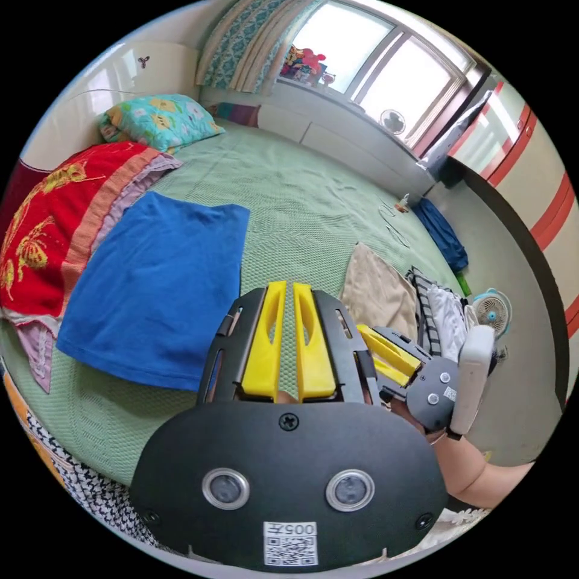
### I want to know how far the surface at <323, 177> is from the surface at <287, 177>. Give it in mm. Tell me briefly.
Around 308 mm.

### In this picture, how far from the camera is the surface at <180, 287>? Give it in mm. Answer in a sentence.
That's 214 mm.

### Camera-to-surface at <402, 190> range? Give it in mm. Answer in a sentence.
Its depth is about 1380 mm.

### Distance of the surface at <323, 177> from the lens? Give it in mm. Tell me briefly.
Estimated at 785 mm.

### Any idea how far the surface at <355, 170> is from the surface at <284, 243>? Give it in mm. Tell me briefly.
Just about 1459 mm.

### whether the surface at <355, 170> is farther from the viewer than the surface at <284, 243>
Yes

